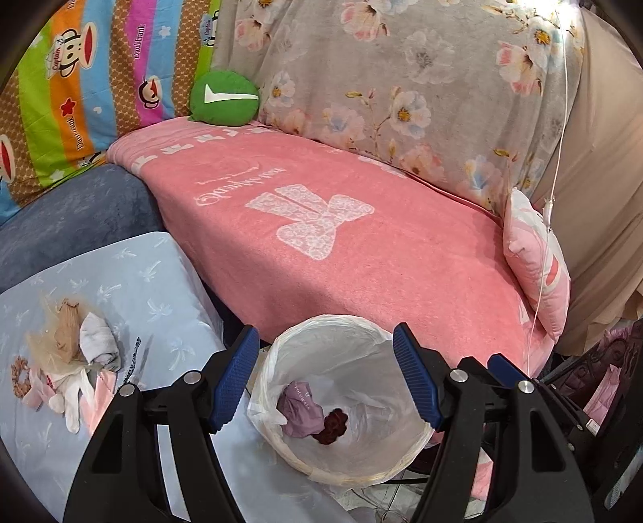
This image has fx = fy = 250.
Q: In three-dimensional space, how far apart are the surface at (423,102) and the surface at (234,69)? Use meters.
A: 0.92 m.
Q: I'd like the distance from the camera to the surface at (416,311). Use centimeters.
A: 39 cm.
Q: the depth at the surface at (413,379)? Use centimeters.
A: 9 cm.
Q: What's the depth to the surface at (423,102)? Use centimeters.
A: 67 cm.
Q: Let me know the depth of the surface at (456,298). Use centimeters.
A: 43 cm.
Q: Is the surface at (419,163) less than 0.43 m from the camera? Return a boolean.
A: False
